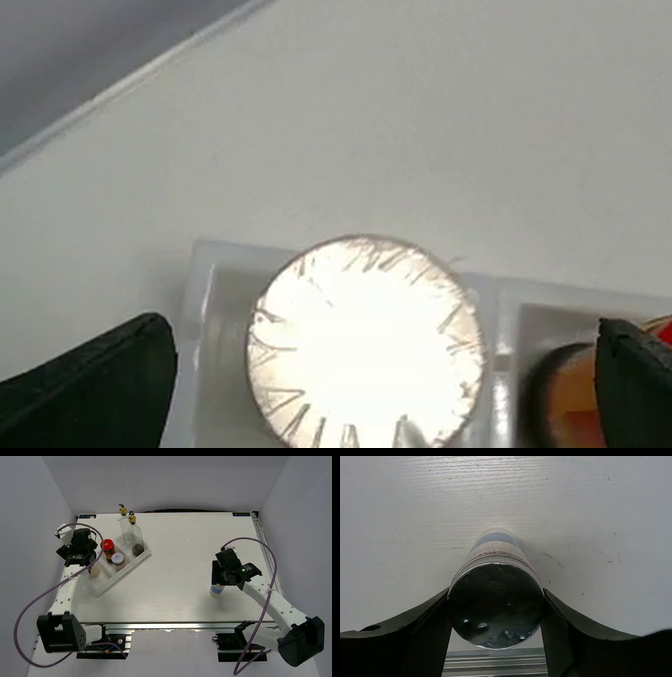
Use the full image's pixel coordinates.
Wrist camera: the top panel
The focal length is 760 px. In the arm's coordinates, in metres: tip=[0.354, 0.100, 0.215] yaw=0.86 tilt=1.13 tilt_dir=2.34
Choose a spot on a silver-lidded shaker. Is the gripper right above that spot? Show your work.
Silver-lidded shaker: at (368, 352)
Where the gripper would land: (349, 360)
Offset right in the picture ≈ 0.004 m
Offset up in the picture ≈ 0.003 m
Picture right, in the arm's axes = (cos(yaw), sin(yaw)) = (cos(0.86), sin(0.86)) = (0.652, 0.758)
Picture up, in the arm's axes = (-sin(yaw), cos(yaw)) = (-0.758, 0.652)
Move = offset right * picture right + offset up * picture up = 0.004 * (0.652, 0.758) + 0.003 * (-0.758, 0.652) = (0.000, 0.005) m
New position = tip + move = (0.354, 0.100) + (0.000, 0.005) = (0.354, 0.105) m
Length of the move = sqrt(0.000^2 + 0.005^2) = 0.005 m
Lined up (within 0.02 m)? 0.005 < 0.02, so yes
